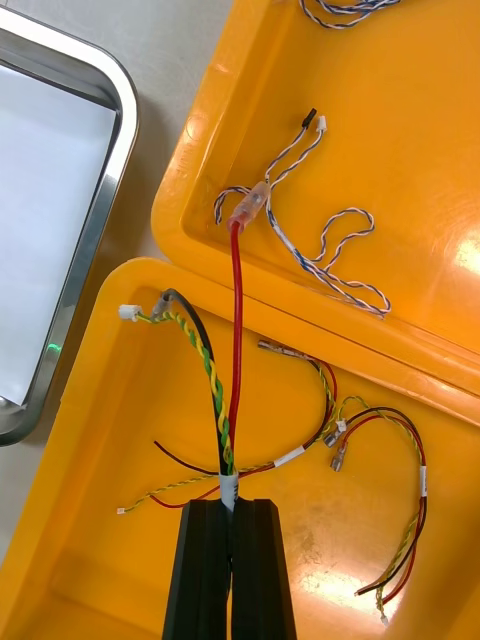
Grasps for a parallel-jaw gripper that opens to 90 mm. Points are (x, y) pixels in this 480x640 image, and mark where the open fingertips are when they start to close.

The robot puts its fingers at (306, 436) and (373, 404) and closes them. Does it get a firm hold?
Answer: No

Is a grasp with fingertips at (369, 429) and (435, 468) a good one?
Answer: No

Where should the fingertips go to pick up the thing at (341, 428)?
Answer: [[317, 413], [353, 441]]

